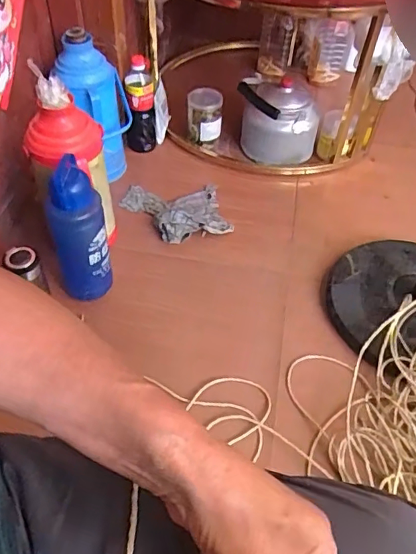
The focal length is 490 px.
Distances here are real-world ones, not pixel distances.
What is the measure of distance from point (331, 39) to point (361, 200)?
1.909 ft

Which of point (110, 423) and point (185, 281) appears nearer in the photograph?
point (110, 423)

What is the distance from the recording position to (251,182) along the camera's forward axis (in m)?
1.264

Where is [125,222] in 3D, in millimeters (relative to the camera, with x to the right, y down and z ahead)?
(-201, -134, 1183)

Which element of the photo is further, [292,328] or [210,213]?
[210,213]

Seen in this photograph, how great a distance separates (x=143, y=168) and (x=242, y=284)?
48.3 cm

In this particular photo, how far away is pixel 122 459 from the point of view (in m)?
0.320

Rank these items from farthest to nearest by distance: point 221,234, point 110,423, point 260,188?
point 260,188
point 221,234
point 110,423

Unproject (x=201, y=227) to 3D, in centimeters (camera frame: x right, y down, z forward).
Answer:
(-1.4, -11.6, 113.1)

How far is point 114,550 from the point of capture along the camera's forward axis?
0.348m

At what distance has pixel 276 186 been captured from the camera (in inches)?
49.37

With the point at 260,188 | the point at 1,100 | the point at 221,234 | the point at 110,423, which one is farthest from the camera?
the point at 260,188

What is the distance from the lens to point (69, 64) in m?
1.021

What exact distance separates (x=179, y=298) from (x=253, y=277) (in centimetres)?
17.2

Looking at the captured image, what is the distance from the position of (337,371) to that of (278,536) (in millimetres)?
694

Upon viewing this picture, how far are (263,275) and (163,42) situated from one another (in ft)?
2.751

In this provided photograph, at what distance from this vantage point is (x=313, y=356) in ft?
3.182

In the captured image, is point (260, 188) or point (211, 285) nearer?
point (211, 285)

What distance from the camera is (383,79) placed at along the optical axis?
111.0cm

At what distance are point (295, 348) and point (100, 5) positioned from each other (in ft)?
2.761

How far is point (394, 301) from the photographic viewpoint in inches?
40.68

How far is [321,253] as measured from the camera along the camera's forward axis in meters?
1.136

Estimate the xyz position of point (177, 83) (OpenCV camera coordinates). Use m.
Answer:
(-0.093, -0.584, 1.442)
